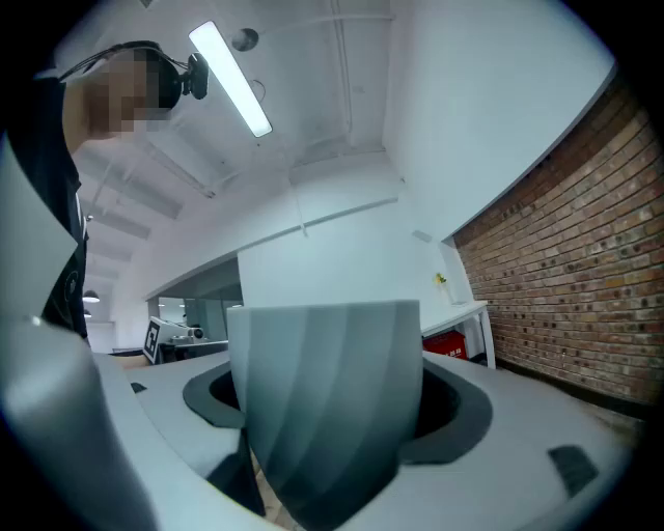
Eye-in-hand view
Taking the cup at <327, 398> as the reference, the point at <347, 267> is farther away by 5.5 feet.
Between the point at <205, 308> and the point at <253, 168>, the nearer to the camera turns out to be the point at <253, 168>.
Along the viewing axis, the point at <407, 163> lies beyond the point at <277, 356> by 4.8 feet.
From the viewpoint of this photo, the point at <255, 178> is 7.0 feet away.
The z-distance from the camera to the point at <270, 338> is 0.2 feet.
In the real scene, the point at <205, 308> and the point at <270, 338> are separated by 13.2 feet, point to point.
